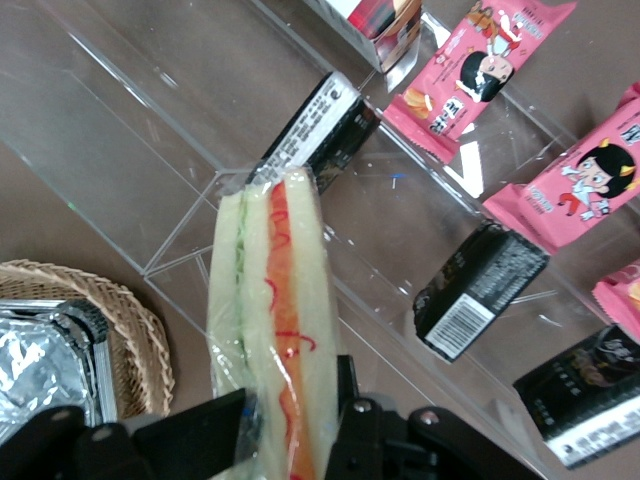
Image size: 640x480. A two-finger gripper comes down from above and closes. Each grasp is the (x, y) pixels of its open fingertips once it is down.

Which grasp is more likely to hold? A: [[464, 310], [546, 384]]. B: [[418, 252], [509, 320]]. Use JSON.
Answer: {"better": "B", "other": "finger_hits_object"}

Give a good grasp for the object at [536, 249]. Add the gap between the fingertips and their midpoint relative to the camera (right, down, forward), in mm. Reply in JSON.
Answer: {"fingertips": [[425, 236], [506, 329]], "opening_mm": 73, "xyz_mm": [82, 25, 224]}

